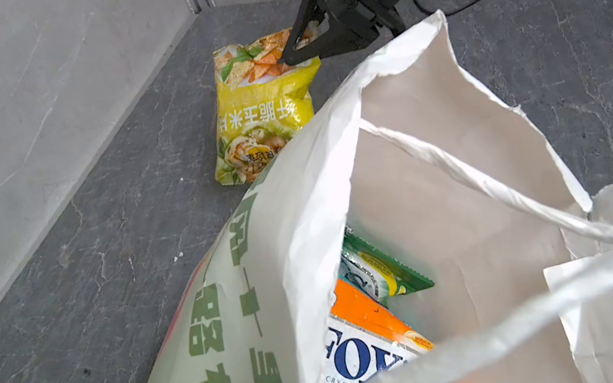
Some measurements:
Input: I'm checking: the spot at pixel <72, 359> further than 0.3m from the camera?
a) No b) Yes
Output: b)
